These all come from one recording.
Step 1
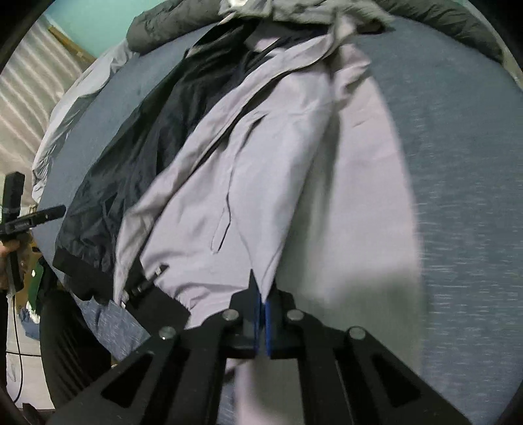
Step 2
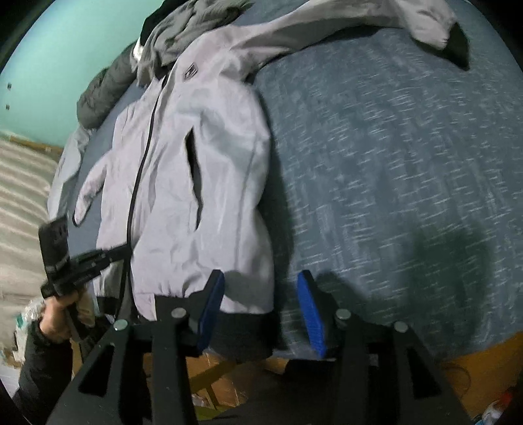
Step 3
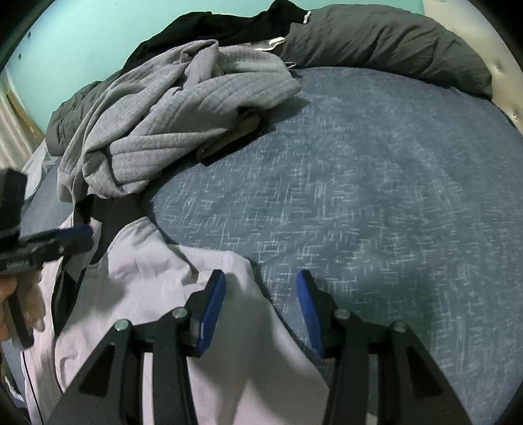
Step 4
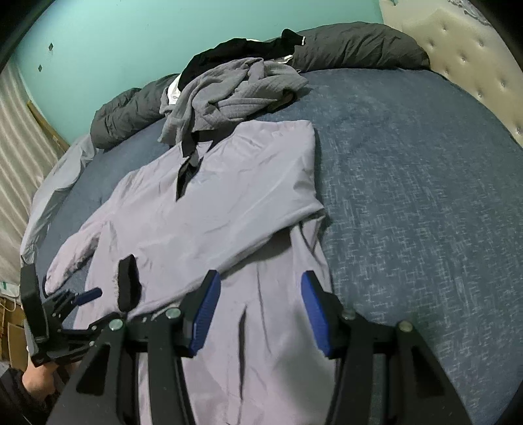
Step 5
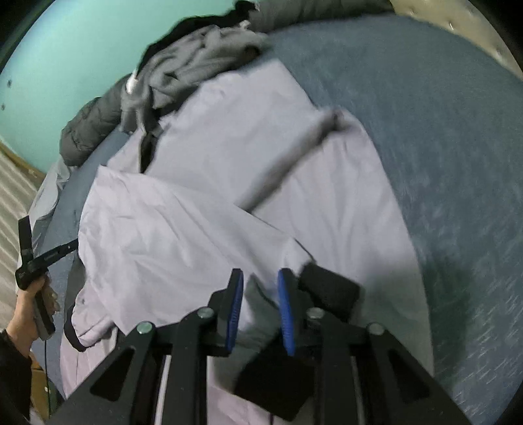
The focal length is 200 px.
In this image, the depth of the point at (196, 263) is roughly 147mm.
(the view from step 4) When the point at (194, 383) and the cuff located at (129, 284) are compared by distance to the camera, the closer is the point at (194, 383).
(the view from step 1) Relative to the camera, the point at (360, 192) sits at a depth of 174mm.
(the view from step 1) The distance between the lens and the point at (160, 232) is 186mm.
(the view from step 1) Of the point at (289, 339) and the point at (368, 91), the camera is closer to the point at (289, 339).
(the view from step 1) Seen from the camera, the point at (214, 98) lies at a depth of 277mm.
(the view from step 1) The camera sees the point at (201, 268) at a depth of 166mm.
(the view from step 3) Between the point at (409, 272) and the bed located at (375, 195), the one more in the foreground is the point at (409, 272).
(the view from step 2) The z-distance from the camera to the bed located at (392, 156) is 133mm.
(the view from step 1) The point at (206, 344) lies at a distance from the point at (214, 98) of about 331mm.
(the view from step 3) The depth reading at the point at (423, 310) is 96mm.
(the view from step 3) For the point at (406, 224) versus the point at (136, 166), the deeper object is the point at (136, 166).
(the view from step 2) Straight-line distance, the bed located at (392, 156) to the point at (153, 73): 706mm.
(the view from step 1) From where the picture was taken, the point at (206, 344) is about 62mm away.
